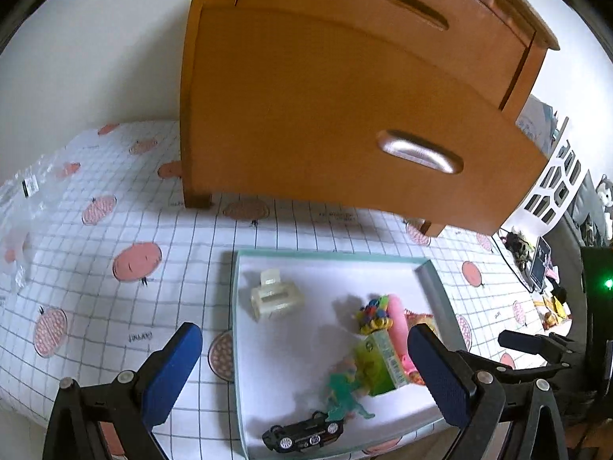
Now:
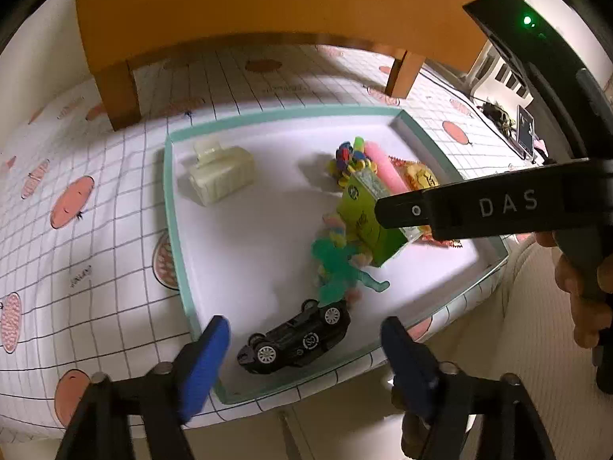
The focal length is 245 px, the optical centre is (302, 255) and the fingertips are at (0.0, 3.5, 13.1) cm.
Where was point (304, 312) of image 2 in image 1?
[313, 419]
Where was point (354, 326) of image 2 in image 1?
[344, 434]
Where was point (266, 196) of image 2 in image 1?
[305, 326]
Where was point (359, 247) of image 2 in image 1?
[362, 382]
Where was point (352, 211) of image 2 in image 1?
[365, 356]
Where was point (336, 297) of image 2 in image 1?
[338, 417]
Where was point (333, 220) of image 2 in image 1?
[349, 362]
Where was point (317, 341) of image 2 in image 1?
[318, 440]
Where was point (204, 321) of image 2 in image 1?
[244, 414]
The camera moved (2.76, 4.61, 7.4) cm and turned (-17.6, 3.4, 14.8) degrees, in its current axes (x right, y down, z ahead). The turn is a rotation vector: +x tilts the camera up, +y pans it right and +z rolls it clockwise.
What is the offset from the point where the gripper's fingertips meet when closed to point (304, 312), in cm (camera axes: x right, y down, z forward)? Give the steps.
Match in image 1: (313, 419)
Lens distortion: too large to triangulate
Depth by eye ~ 14.2 cm
Right of the camera = (x - centre x) * depth / focal length = (304 - 302) * 14.2 / 245 = 0.1 cm
Down from the camera = (y - centre y) * depth / focal length = (312 - 255) * 14.2 / 245 = 3.3 cm
Offset = (right, down, depth) - fingertips = (0.1, 3.3, 14.2) - (0.0, 3.5, 13.1) = (0.1, -0.2, 1.1) cm
Between the fingers? maybe
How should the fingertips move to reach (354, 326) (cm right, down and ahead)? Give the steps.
Match in image 1: (344, 434)
Lens distortion: too large to triangulate
Depth by eye ~ 16.9 cm
Right of the camera ~ 3.7 cm
Down from the camera ~ 5.1 cm
Offset = (right, down, depth) - fingertips = (3.7, 5.1, 16.9) - (0.0, 3.5, 13.1) = (3.7, 1.6, 3.8) cm
Between the fingers? no
